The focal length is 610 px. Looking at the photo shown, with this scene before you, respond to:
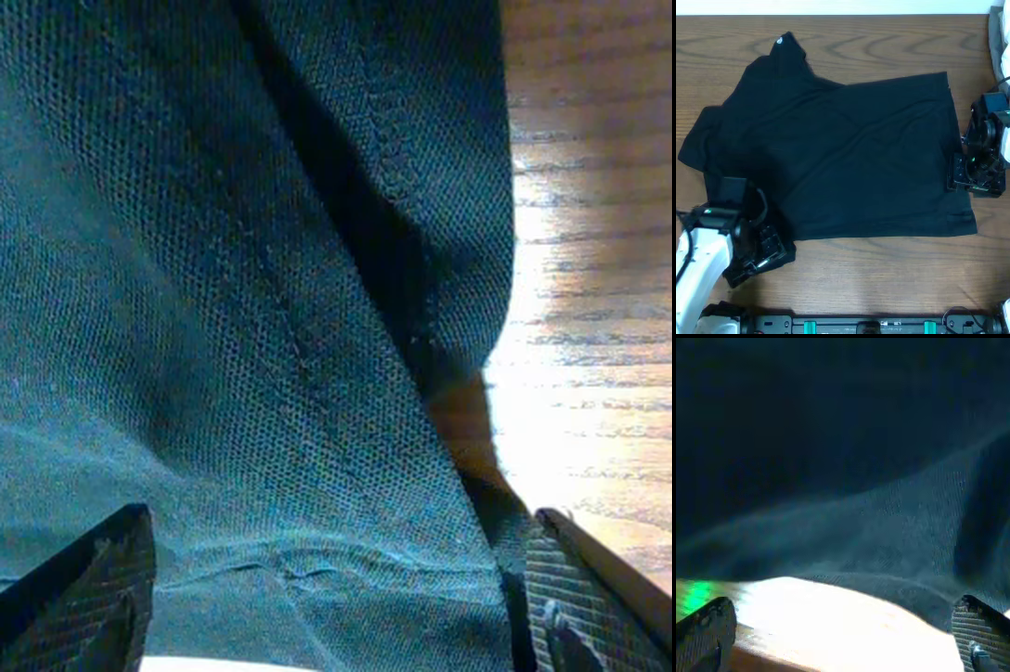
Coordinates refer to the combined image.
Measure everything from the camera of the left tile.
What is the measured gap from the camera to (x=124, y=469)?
0.134 metres

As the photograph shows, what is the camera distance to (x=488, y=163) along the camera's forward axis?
9.1 cm

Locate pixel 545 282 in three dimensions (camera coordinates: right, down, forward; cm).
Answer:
(3.6, -0.9, 10.4)

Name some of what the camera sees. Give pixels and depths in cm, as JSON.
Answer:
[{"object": "stitched hem", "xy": [309, 374], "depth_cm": 9.9}]

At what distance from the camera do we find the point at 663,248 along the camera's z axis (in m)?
0.097

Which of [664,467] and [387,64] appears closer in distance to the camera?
[387,64]

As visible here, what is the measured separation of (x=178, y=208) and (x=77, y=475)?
0.085 meters

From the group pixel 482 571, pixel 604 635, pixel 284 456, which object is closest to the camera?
pixel 604 635

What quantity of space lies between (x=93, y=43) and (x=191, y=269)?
3.3cm

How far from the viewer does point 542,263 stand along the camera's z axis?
102mm

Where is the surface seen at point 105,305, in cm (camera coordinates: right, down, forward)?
(-4.1, -0.5, 10.7)

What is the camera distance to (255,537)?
0.425ft

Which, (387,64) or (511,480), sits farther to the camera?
(511,480)

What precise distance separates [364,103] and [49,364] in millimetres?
75

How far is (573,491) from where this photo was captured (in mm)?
130

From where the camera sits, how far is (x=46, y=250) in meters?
0.105

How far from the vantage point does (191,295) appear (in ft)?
0.312
